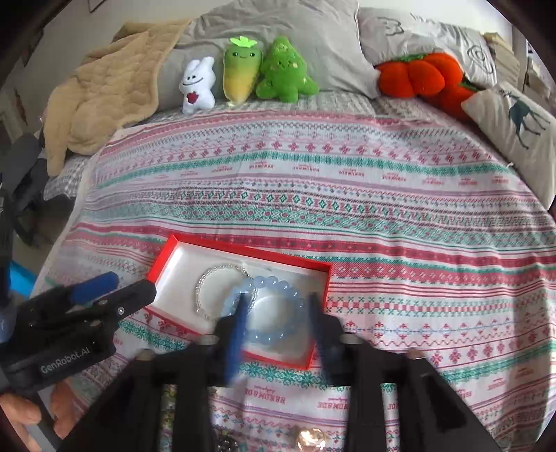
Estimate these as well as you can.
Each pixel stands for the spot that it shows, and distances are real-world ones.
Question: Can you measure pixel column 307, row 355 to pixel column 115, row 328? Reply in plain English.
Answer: As the crow flies, pixel column 307, row 355 to pixel column 115, row 328 is 14.1 cm.

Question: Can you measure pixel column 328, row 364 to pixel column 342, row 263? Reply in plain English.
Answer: As the crow flies, pixel column 328, row 364 to pixel column 342, row 263 is 17.3 cm.

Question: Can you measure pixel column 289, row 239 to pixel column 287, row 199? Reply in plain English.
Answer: As the crow flies, pixel column 289, row 239 to pixel column 287, row 199 is 6.2 cm.

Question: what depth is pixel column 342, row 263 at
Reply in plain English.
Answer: Judging by eye, pixel column 342, row 263 is 23.7 cm from the camera.

